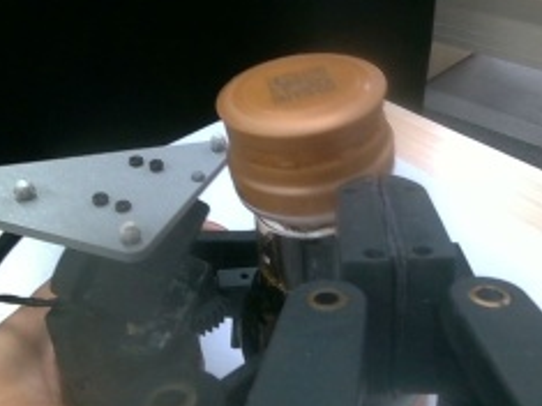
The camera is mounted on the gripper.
the cap @ <305, 123> z-depth (centimeters):
10
depth order the spot at <266, 188> vs the spot at <14, 72> - farther:
spot at <14, 72>
the spot at <206, 391> range from camera (centimeters):
6
further back: the spot at <404, 93> or the spot at <215, 192>:
spot at <404, 93>
